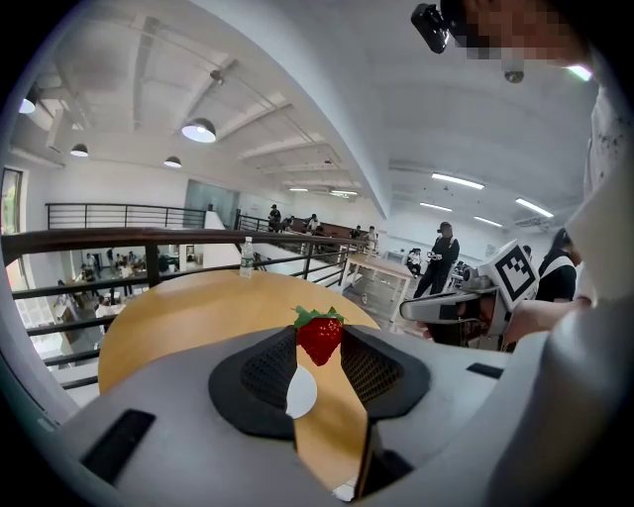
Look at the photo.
### The red strawberry located at (319,337) — depth (meters)? Leave out the unit.
0.10

### The surface at (230,259) — depth (meters)? Leave out the unit.
3.66

### The surface at (306,381) — depth (meters)? Leave out the unit.
0.30

### The surface at (235,299) — depth (meters)? Leave out the unit.
0.58

### The surface at (199,203) — depth (meters)? Leave out the unit.
4.60

### The surface at (261,251) — depth (meters)? Leave out the unit.
5.21

### Need depth of the surface at (406,189) from the camera. (Unit: meters) Leave out the unit.
5.46

### what depth is the surface at (297,134) at
(Unit: meters) Leave out the unit.
3.61

